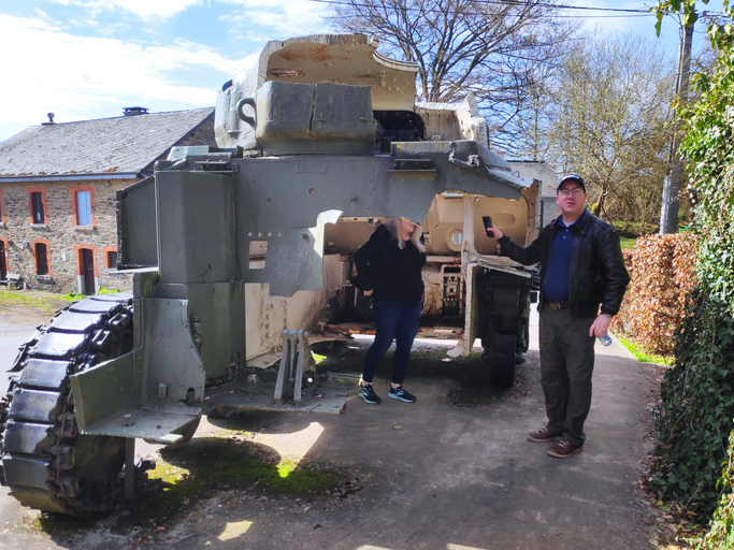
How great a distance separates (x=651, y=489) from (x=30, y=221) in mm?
23415

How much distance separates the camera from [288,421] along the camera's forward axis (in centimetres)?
507

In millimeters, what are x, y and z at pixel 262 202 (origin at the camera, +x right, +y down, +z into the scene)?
(-749, -522, 4001)

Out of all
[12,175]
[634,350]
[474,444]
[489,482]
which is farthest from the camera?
[12,175]

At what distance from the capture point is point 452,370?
6847 millimetres

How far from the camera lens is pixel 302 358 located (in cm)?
380

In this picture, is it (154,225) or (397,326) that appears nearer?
(154,225)

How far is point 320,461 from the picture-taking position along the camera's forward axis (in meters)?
4.20

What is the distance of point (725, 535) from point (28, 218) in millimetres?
24218

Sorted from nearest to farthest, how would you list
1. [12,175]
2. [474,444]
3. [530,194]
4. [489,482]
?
[489,482] → [474,444] → [530,194] → [12,175]

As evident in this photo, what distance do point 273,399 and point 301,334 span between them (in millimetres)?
469

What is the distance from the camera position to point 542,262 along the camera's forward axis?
4.30m

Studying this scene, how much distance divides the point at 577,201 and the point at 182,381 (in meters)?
3.02

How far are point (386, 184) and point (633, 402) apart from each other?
3680 millimetres

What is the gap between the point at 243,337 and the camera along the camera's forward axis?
13.4ft

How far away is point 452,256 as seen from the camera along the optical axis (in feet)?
23.2

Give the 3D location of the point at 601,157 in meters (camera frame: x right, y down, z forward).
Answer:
(8.25, -4.14, 19.32)

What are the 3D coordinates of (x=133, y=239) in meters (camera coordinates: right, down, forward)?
(-1.76, -0.27, 4.21)

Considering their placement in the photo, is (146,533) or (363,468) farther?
(363,468)

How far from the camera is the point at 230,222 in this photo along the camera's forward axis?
12.9ft

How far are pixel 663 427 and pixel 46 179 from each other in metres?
21.6

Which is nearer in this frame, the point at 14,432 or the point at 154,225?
the point at 14,432

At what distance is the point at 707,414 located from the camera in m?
3.34
